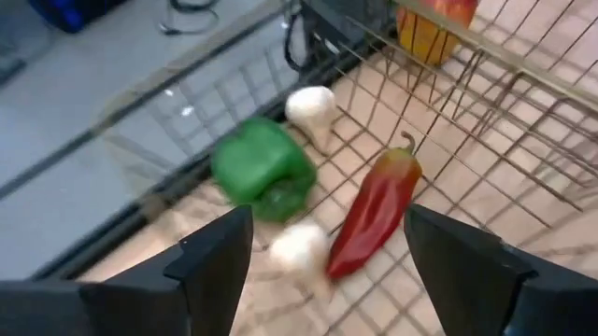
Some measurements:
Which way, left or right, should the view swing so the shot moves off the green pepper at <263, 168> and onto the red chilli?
right
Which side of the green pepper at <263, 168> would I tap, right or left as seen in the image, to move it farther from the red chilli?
right
